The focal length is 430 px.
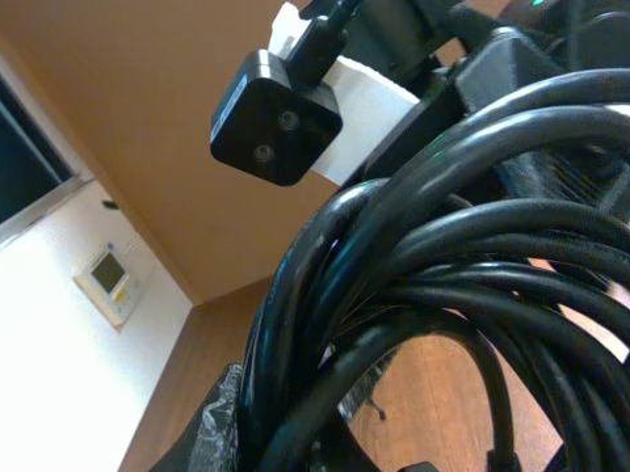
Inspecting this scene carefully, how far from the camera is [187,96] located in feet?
2.62

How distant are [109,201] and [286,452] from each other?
92.8 cm

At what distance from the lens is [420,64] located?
9.21 inches

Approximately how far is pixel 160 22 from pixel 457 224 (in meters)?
0.82

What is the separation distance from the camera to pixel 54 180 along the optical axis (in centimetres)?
82.5

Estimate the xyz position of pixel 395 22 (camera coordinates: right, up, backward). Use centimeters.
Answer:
(4.0, 10.8, -22.0)

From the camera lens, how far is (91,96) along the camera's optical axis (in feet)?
2.63

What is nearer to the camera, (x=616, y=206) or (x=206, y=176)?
(x=616, y=206)

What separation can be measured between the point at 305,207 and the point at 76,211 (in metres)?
0.45

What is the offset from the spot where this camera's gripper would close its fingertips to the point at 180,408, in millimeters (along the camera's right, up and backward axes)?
(-218, -257, -603)

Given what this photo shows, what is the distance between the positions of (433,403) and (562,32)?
0.41m

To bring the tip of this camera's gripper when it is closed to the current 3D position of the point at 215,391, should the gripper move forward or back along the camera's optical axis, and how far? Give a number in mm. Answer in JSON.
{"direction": "back", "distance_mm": 17}

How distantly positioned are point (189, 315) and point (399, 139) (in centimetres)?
90.6

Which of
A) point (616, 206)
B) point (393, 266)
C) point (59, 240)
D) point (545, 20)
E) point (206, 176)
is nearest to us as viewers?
point (393, 266)

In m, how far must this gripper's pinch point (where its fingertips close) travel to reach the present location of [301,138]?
0.10

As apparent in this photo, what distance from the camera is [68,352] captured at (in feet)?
2.10

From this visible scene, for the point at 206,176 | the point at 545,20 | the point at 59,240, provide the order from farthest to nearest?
the point at 206,176 → the point at 59,240 → the point at 545,20

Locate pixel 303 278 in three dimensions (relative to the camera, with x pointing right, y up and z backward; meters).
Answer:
(-0.002, -0.007, -0.072)

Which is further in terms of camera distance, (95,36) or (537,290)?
(95,36)

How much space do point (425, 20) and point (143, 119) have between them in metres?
0.73

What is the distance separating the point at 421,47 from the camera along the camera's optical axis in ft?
0.74

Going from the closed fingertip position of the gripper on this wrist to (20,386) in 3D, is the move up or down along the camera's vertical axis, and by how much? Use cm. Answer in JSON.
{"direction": "down", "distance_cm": 17.4}

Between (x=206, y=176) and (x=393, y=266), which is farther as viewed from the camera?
(x=206, y=176)

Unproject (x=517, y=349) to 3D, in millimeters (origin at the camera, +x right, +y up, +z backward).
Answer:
(40, -23, -88)

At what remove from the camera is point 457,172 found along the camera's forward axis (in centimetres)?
6.8

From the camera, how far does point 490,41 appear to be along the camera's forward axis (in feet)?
0.45

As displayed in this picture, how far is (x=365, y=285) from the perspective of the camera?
0.07 meters
